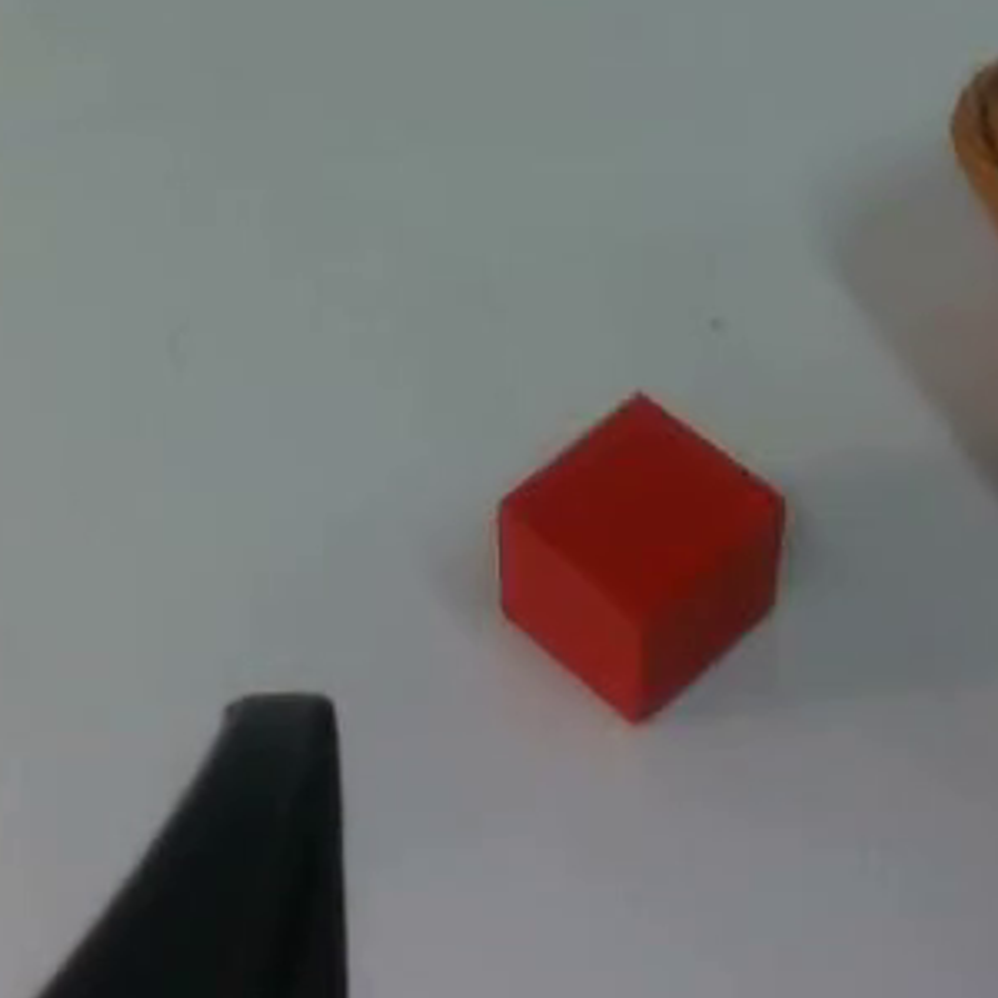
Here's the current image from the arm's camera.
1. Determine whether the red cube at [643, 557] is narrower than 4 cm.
no
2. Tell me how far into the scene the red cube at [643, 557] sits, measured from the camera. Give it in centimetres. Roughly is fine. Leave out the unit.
46
